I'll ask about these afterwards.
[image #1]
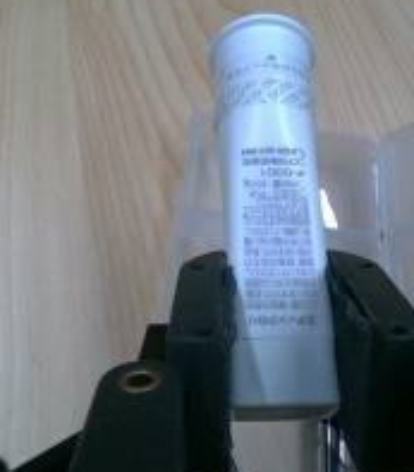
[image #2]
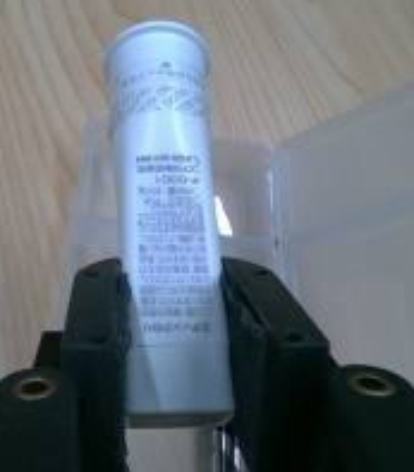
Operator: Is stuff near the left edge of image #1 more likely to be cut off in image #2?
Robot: Yes.
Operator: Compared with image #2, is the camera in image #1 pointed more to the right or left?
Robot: Left.
